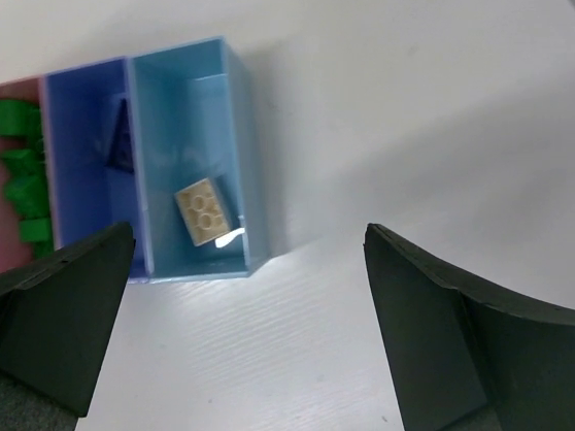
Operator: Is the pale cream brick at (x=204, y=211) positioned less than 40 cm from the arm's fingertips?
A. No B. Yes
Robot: B.
